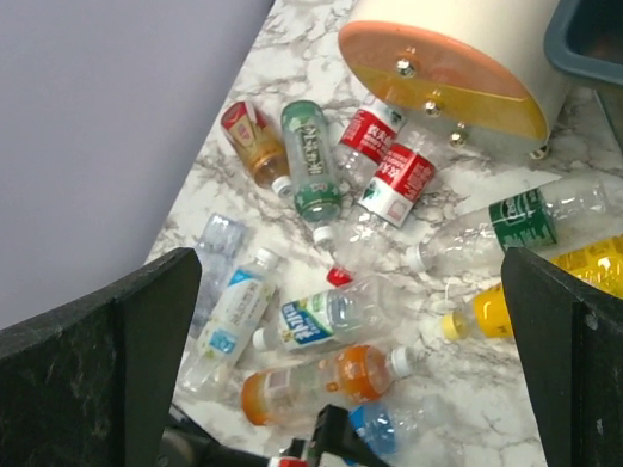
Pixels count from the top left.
Operator: Does the yellow bottle at column 604, row 264 come after or before the image centre in a left-to-right scan?
Robot: after
Operator: Is the left half of the image free of the yellow bottle at column 604, row 264?
Robot: yes
